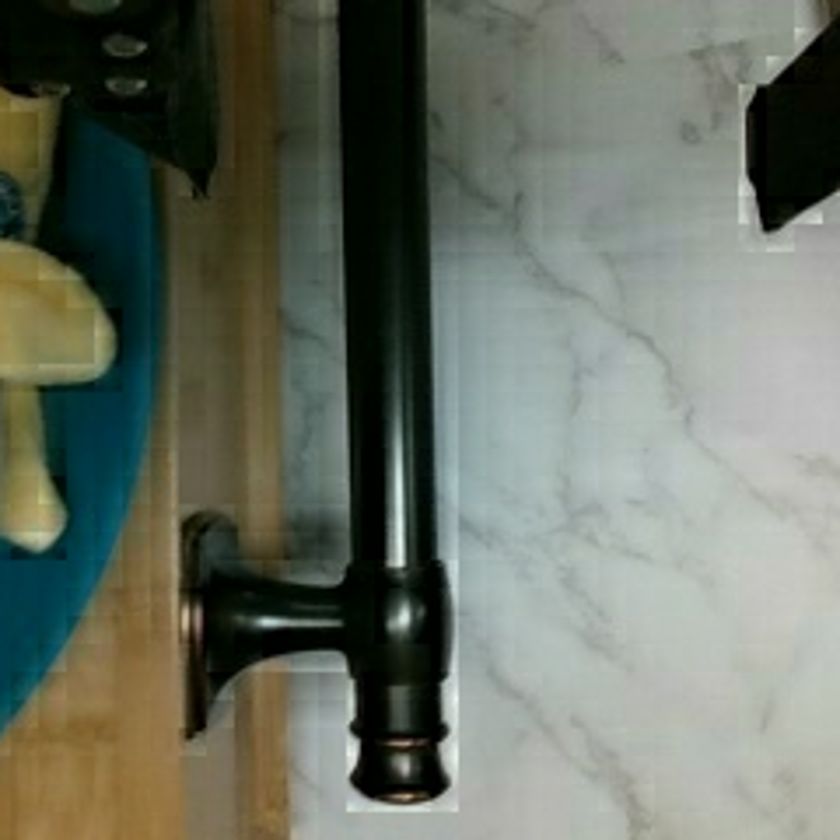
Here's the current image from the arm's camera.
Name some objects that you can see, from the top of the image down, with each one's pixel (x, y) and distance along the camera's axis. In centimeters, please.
- black metal handle: [393, 624]; 25.6 cm
- black metal handle: [400, 635]; 25.6 cm

